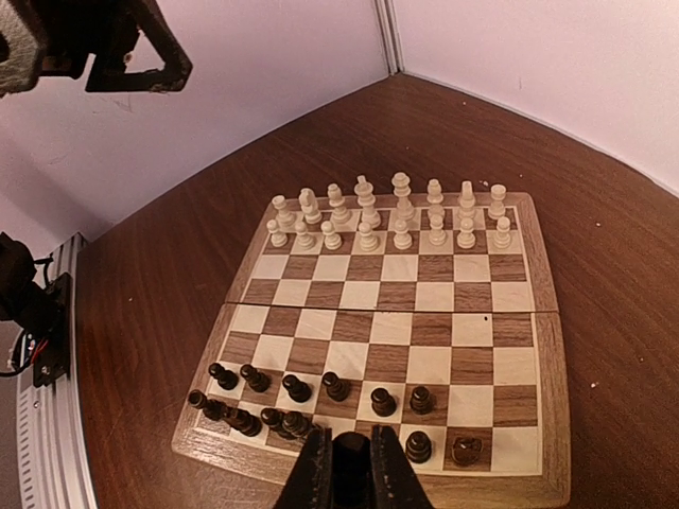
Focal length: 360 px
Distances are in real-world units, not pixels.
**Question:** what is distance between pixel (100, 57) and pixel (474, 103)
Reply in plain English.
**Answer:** Approximately 52.8 cm.

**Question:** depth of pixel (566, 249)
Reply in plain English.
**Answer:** 30.5 cm or so.

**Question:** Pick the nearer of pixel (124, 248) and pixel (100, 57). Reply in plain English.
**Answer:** Pixel (100, 57) is the nearer one.

